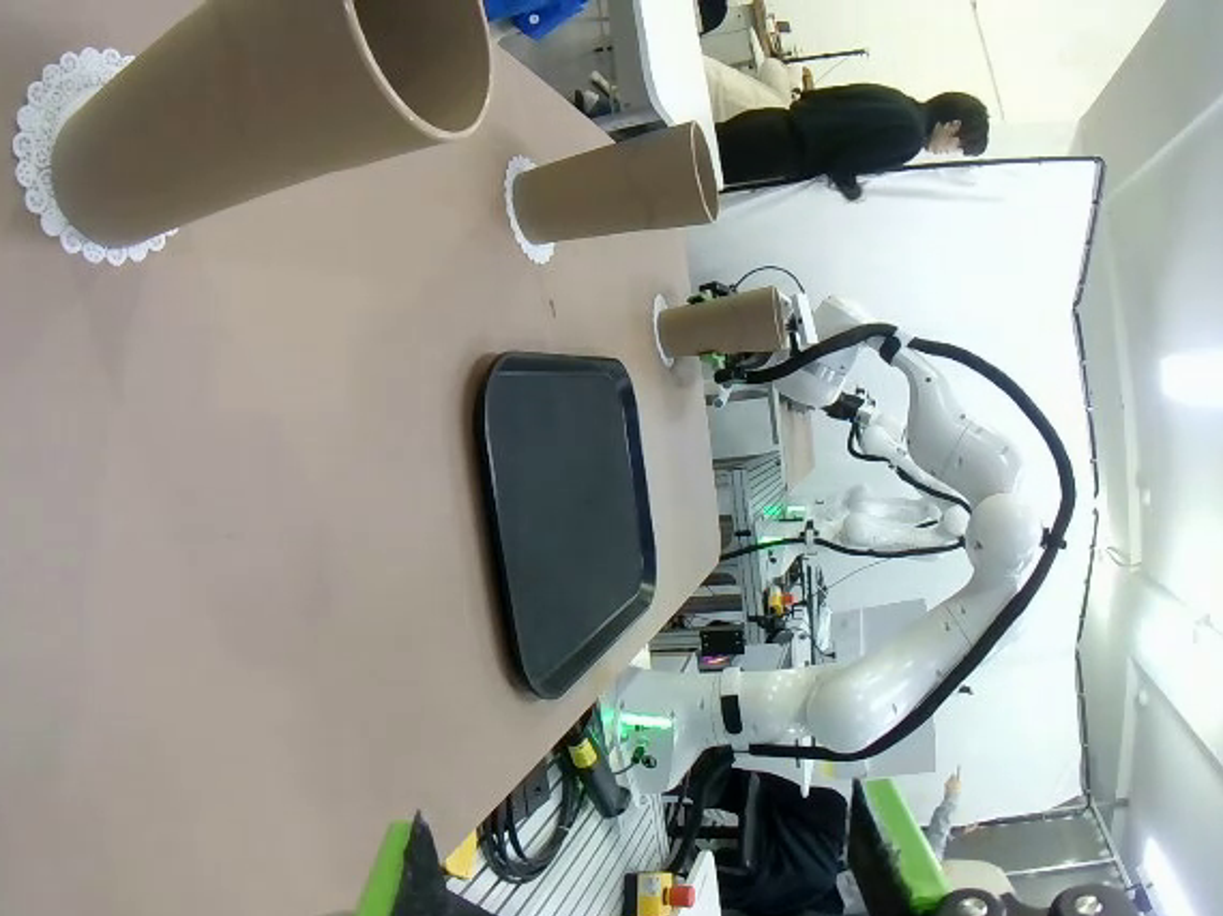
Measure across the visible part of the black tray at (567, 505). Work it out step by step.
Actual size ≈ 26.0 cm
Edges: (548, 355), (588, 666)
Size in the image = √((588 - 548)² + (666 - 355)²) = 314 px
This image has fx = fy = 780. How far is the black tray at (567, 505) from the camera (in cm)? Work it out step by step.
Distance from the camera = focal length · actual size / size in the image = 780 · 26.0 / 314 = 64.6 cm
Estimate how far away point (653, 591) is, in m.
0.828
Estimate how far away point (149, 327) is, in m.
0.260
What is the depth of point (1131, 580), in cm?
356.7
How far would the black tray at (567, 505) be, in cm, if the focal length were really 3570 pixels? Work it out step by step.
Distance from the camera = focal length · actual size / size in the image = 3570 · 26.0 / 314 = 295.6 cm
